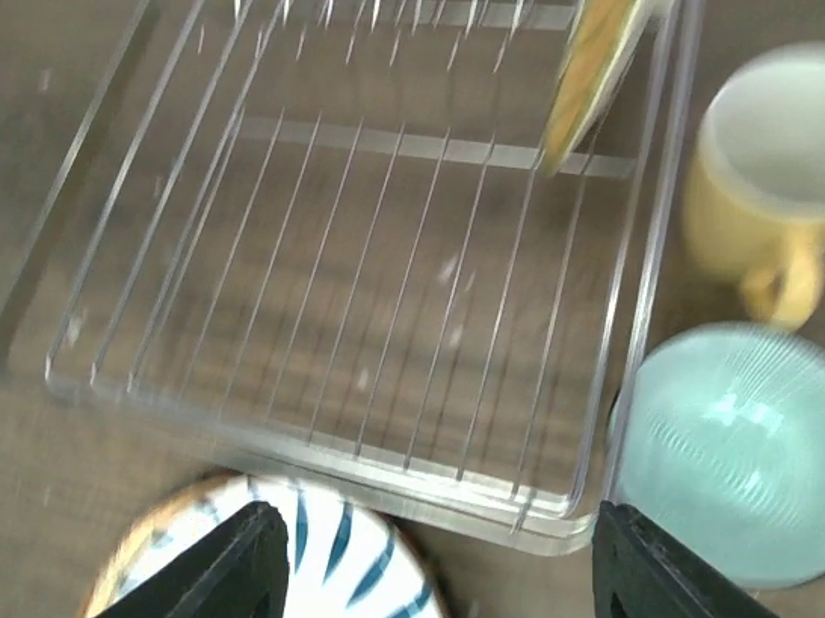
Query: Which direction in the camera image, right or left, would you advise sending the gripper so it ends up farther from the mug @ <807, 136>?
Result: Left
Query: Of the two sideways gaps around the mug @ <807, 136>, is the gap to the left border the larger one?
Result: Yes
